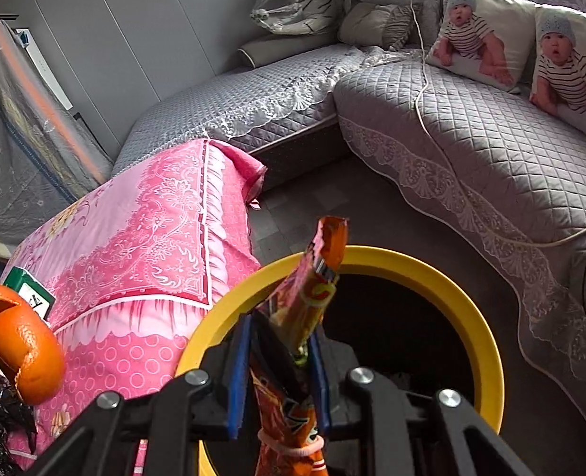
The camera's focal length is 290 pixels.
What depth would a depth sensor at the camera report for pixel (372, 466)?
Approx. 4.5cm.
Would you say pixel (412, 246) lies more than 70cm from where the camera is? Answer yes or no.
Yes.
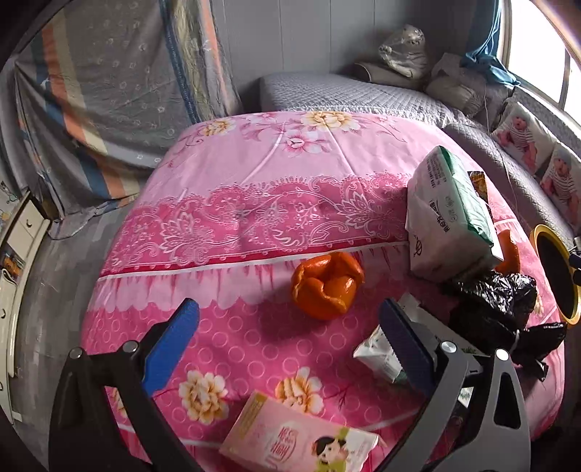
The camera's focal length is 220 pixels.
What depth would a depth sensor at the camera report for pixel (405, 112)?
Approx. 90.2cm.
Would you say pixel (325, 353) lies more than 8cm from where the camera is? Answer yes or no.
Yes.
